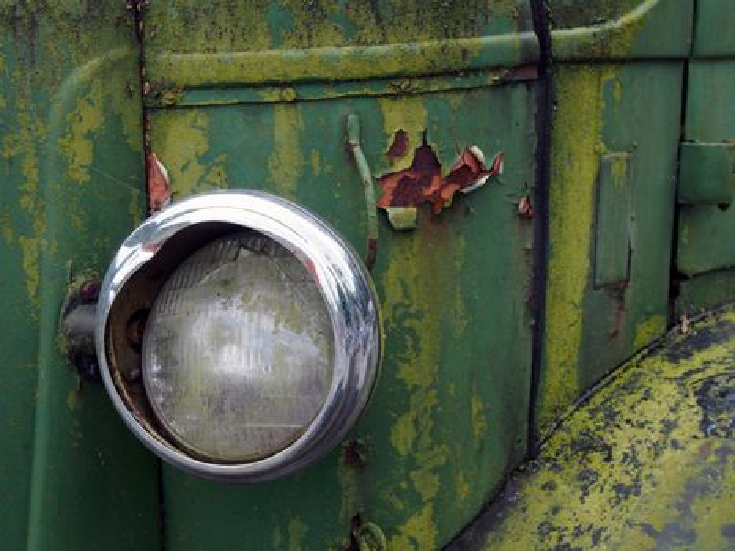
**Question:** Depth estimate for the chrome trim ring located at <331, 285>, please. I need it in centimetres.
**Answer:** 120.6 centimetres

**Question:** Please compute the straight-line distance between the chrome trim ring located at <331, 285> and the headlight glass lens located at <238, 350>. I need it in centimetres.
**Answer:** 9.0 centimetres

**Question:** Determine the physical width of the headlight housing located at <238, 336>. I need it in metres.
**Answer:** 0.221 metres

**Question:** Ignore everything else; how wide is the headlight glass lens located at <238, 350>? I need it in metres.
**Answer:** 0.176 metres

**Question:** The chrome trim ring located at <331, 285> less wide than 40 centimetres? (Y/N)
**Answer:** Y

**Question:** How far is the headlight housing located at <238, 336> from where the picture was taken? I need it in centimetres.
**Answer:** 123.4 centimetres

